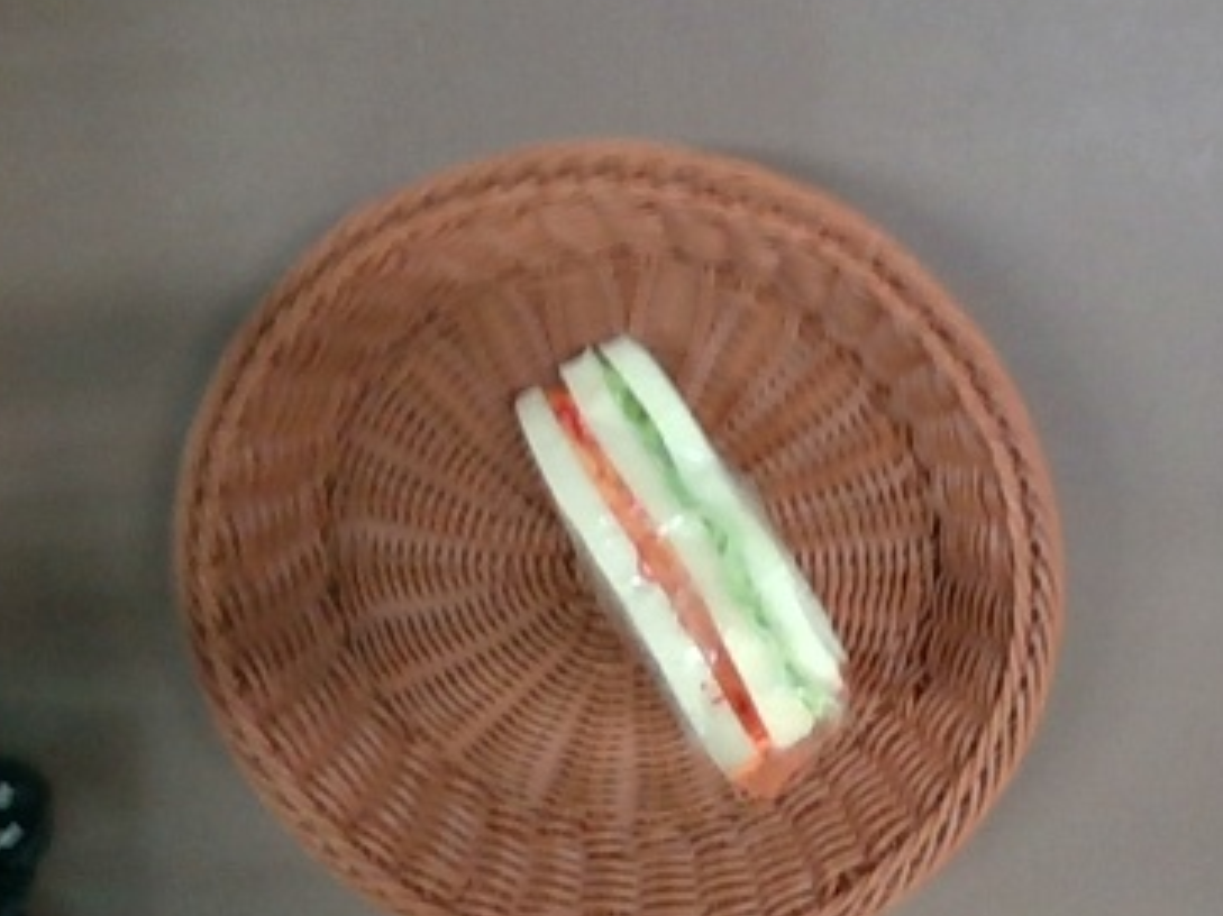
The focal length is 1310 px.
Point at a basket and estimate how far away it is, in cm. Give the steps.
Pixel: (372, 772)
Opposite edges: (211, 701), (1029, 428)
Apparent size = √((1029 − 211)² + (701 − 428)²) = 862 px
Real size ≈ 29.0 cm
Depth = focal length × real size ÷ apparent size = 1310 × 29.0 ÷ 862 = 44.1 cm
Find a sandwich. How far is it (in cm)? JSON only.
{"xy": [682, 564], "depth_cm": 38.6}
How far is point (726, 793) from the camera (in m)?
0.495
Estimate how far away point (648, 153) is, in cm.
39.9
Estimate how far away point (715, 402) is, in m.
0.457
